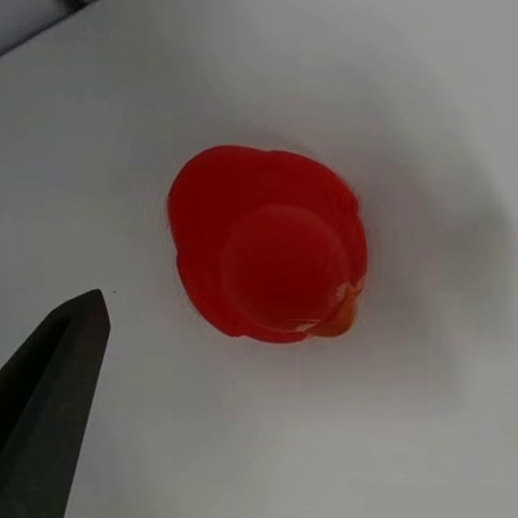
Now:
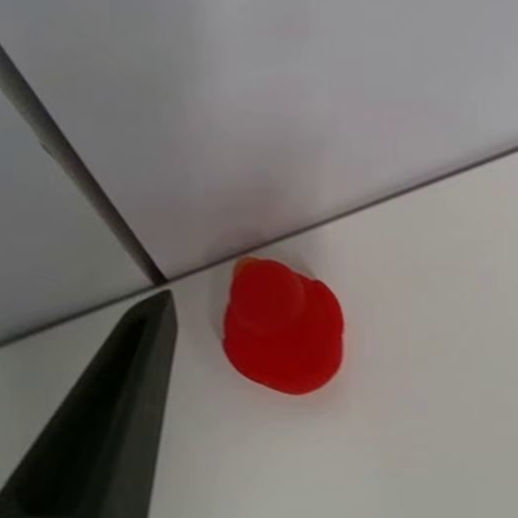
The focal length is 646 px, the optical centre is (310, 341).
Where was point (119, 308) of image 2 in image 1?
[29, 55]
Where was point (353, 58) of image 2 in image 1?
out of view
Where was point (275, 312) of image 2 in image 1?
moved
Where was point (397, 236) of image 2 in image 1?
out of view
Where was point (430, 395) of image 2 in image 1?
[505, 146]
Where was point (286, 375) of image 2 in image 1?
moved
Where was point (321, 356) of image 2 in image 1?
moved
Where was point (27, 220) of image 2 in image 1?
out of view
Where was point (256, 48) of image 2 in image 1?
out of view
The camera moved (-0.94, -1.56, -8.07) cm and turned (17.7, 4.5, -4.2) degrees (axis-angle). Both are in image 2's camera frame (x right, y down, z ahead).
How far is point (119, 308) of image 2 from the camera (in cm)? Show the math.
Match in image 1: (29, 55)
Lens distortion: small
Corrected for the turn = (29, 55) rotated by (-17.7, -4.5, 4.2) degrees = (8, 245)
Shift in x = 8 - 119 = -111 px
Pixels from centre = 8 - 310 = -302 px
Depth = (focal length · move right - pixels from centre · move ahead) / shift = (646 · (-0.94) - (-302) · (-8.07)) / (-111) = (-607.24 - 2437.14) / (-111) = -3044.38 / (-111) = 27.4 cm
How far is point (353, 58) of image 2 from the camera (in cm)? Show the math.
Match in image 1: out of view, so can't triangulate
Depth ≈ 18.3 cm
